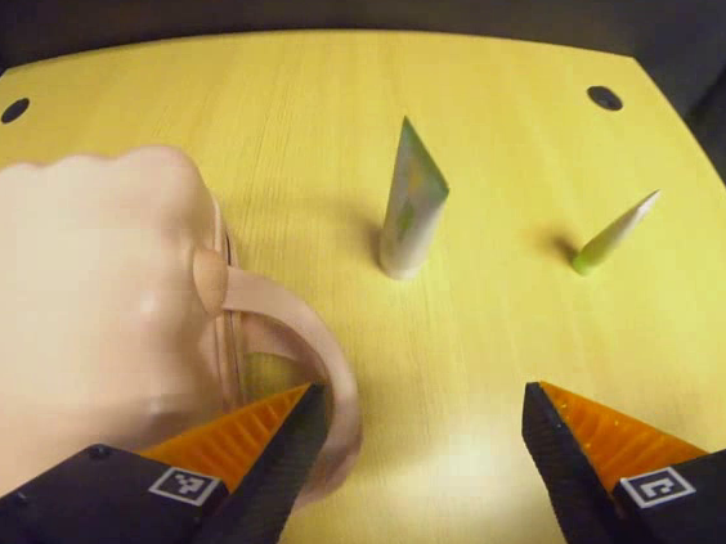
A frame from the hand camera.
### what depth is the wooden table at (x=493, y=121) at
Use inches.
16

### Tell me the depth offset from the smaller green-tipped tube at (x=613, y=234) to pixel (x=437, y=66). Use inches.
6

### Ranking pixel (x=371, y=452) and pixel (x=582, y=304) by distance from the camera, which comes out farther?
pixel (x=582, y=304)

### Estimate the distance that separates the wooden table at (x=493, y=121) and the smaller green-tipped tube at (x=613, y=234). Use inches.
8

